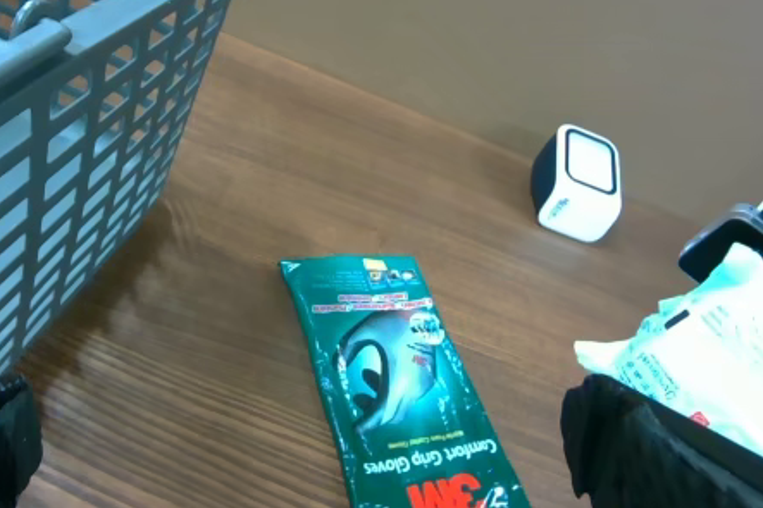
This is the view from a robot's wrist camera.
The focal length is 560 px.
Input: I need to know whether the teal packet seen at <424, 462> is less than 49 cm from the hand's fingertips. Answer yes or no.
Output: Yes
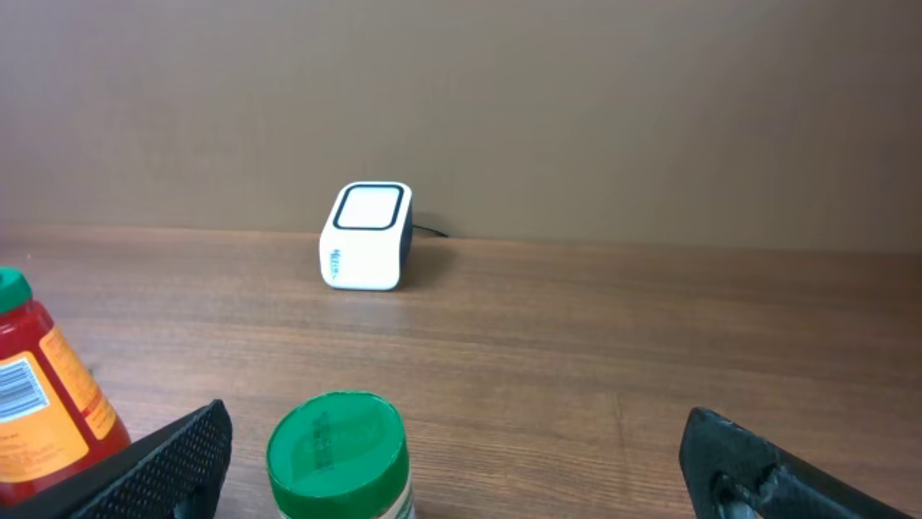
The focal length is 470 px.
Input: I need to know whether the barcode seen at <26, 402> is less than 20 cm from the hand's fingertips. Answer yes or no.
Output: No
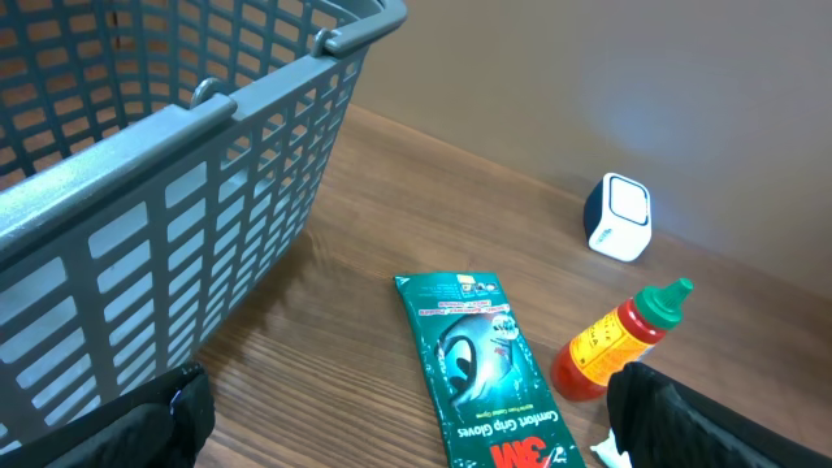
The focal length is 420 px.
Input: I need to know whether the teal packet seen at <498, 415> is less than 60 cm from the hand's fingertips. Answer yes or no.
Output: Yes
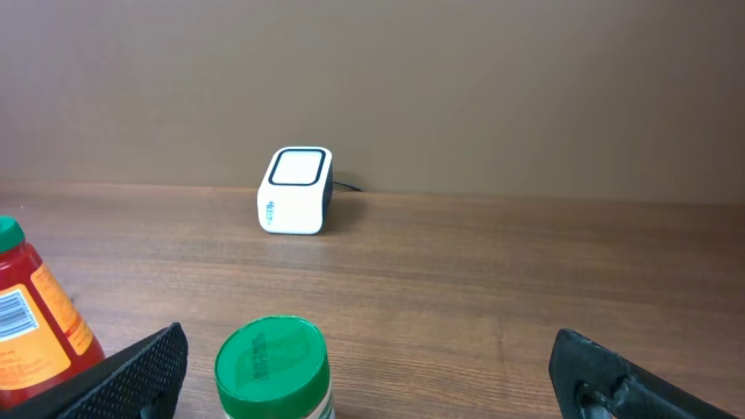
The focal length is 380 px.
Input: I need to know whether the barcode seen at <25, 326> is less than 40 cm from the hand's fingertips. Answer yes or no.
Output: Yes
